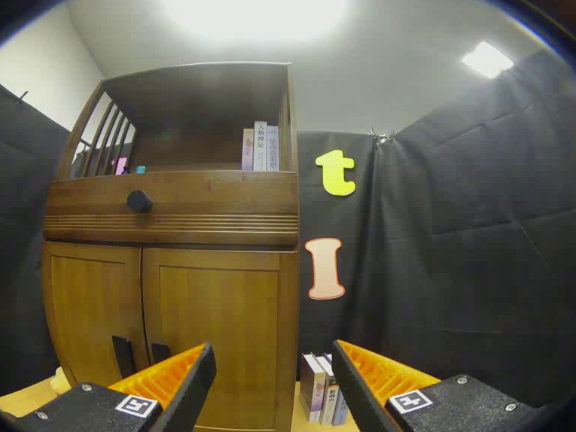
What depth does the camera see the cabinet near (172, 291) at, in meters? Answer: 0.352
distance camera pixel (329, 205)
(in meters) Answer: 1.176
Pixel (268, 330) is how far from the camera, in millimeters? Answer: 363
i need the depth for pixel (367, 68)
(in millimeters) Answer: 1430
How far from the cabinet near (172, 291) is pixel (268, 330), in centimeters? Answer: 18.0
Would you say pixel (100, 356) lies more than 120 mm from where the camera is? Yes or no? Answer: yes
